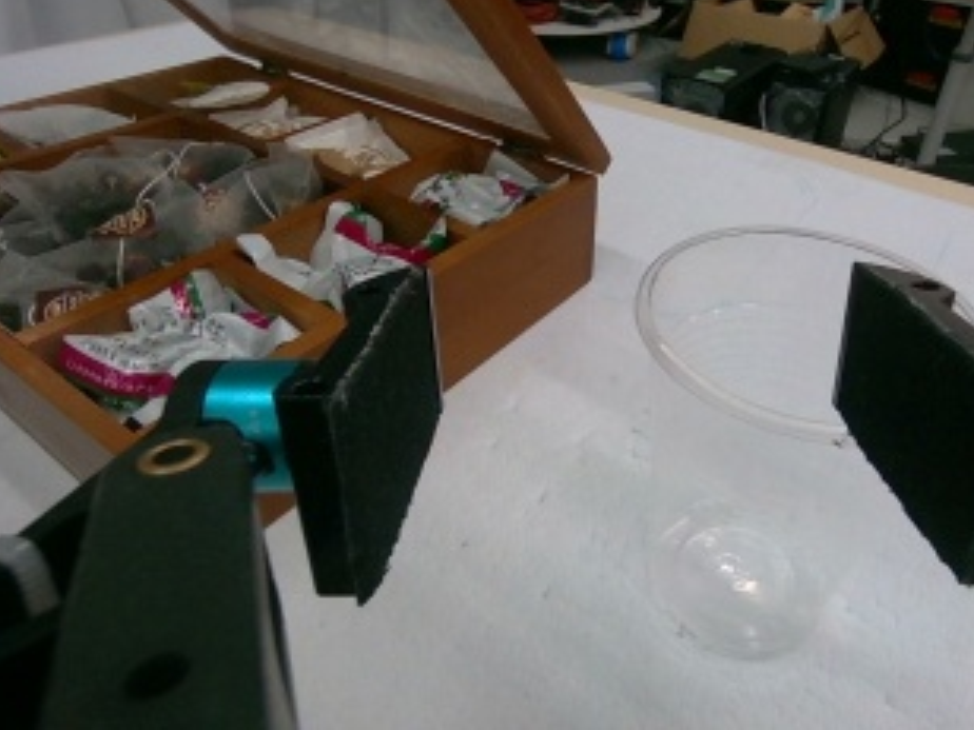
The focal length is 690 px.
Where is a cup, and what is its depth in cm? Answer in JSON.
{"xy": [754, 529], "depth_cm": 13.9}
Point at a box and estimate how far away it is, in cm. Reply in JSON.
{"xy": [444, 71], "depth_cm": 28.7}
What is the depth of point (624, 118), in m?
0.475
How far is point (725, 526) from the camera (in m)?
0.143
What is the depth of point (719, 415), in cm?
12.3
